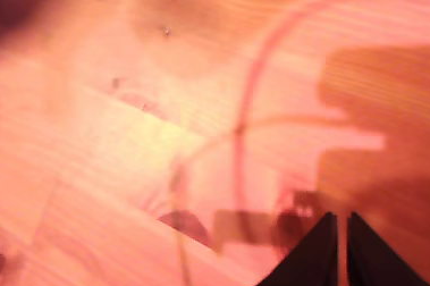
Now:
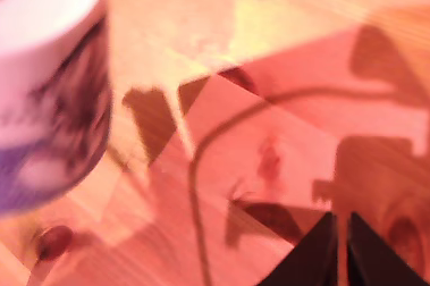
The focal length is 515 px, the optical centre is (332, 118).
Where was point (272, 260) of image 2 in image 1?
[185, 258]
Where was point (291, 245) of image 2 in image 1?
[199, 244]
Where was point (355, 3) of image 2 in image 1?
[243, 41]
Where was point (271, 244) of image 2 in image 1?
[183, 245]
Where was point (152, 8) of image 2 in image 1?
[72, 53]
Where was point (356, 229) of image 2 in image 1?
on the gripper
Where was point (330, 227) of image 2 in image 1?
on the gripper
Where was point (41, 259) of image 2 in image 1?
out of view
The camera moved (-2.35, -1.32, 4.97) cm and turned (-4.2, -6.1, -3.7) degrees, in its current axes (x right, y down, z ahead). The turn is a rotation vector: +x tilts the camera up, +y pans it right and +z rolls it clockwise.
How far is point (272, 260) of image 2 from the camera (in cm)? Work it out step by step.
Same point in image 1: (185, 258)
Lens distortion: small
With the camera's turn undone = (185, 258) rotated by (4.2, 6.1, 3.7) degrees = (238, 208)
Disparity in y = 208 - 260 = -52 px
Pixels from centre = 208 - 118 = 90 px
Depth = (focal length × move down - pixels from centre × move ahead) / disparity = (515 × (-1.32) - 90 × 4.97) / (-52) = (-679.8 - 447.3) / (-52) = -1127.1 / (-52) = 21.7 cm
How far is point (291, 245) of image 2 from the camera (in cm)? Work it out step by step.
Same point in image 1: (199, 244)
Lens distortion: small
With the camera's turn undone = (199, 244) rotated by (4.2, 6.1, 3.7) degrees = (251, 196)
Disparity in y = 196 - 245 = -49 px
Pixels from centre = 196 - 118 = 78 px
Depth = (focal length × move down - pixels from centre × move ahead) / disparity = (515 × (-1.32) - 78 × 4.97) / (-49) = (-679.8 - 387.66) / (-49) = -1067.46 / (-49) = 21.8 cm
